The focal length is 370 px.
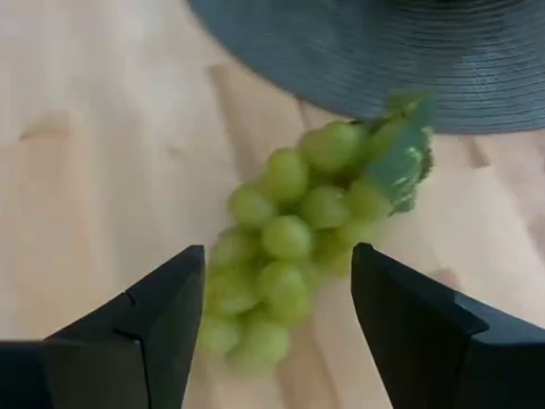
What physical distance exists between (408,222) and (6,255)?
0.215 m

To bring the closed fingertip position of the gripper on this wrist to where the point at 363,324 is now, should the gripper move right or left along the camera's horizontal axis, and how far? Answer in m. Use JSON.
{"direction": "right", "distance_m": 0.019}

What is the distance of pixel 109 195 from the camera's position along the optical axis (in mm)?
201

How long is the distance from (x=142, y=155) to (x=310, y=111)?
0.100m

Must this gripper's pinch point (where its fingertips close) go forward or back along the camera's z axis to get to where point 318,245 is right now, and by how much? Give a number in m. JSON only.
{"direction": "forward", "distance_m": 0.054}

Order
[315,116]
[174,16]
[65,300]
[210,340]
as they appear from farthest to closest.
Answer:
1. [174,16]
2. [315,116]
3. [65,300]
4. [210,340]

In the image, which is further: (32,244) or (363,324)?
(32,244)

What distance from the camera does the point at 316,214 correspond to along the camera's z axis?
0.153 m

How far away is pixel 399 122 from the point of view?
143mm

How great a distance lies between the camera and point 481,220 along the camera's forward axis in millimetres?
195

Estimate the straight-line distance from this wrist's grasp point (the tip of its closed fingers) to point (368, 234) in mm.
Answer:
62

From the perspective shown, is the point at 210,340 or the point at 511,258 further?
the point at 511,258

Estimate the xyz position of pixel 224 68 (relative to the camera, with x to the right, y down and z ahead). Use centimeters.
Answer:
(-3.0, -8.4, 22.6)

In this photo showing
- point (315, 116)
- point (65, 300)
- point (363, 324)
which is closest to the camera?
point (363, 324)

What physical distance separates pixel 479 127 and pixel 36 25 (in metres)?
0.288

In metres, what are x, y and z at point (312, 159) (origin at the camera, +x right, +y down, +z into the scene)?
(0.017, -0.019, 0.156)

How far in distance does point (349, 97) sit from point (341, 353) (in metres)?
0.139

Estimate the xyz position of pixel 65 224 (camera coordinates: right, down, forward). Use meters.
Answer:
(-0.114, 0.011, 0.196)

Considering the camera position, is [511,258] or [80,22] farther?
[80,22]

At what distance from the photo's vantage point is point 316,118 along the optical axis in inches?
8.41

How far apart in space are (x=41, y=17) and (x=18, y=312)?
7.70 inches

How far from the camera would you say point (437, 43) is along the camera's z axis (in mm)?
226

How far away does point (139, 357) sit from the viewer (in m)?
0.057

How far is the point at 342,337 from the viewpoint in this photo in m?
0.179

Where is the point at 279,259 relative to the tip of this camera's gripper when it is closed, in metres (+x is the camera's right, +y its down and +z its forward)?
(-0.002, 0.006, 0.044)

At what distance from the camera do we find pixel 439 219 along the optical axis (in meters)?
0.195

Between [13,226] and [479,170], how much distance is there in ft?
0.843
